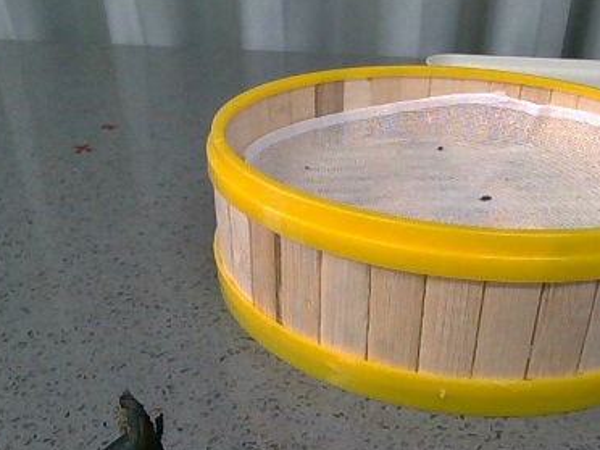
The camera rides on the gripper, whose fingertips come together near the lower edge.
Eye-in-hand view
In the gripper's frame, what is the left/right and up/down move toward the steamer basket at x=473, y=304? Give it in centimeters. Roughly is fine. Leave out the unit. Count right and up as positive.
(2, -3)
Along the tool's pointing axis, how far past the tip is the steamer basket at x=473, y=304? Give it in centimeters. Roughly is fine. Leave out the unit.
9
